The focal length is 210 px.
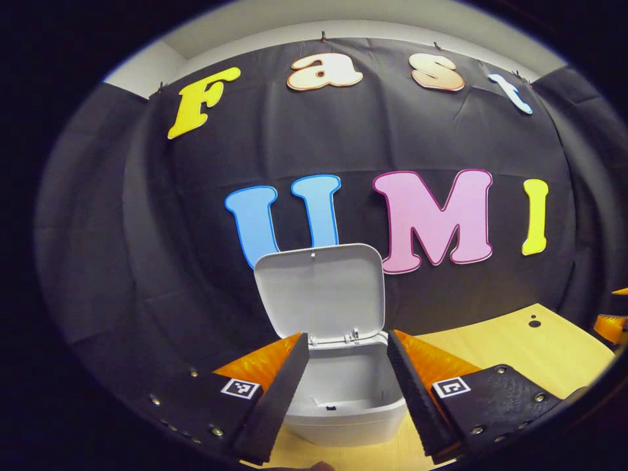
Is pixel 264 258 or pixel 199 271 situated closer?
pixel 264 258

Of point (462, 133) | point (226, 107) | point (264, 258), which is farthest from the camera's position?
point (226, 107)

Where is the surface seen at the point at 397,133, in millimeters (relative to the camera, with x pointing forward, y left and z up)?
(480, -217, 325)

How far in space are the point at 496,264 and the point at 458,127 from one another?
0.500m

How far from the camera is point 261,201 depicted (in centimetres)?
55.8

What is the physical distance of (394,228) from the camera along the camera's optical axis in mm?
524

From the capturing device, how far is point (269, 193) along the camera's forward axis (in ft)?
1.812

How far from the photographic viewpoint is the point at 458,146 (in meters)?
0.439

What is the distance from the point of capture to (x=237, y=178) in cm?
56.2

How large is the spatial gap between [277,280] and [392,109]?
58.0cm

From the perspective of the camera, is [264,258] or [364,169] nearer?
[264,258]

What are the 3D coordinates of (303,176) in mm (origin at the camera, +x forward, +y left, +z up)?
(540, 31, 179)

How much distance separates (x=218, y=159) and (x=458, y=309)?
95.5 cm

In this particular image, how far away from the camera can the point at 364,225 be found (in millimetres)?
543

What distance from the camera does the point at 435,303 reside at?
1.810 ft

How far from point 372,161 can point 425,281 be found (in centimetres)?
41.9

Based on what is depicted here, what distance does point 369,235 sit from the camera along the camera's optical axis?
0.545m
